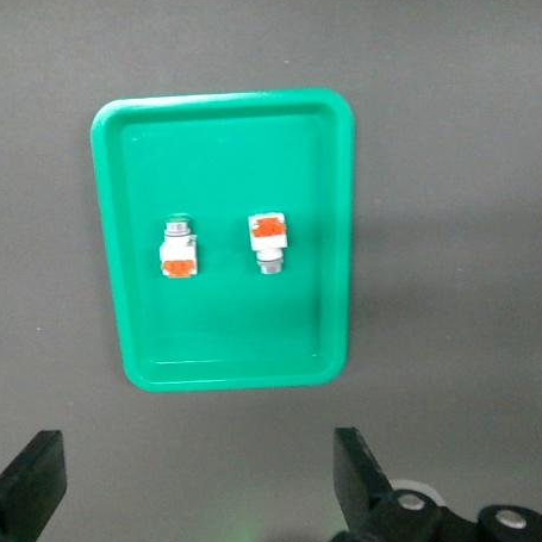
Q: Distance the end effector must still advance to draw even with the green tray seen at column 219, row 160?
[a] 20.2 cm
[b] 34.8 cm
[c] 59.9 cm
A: [b] 34.8 cm
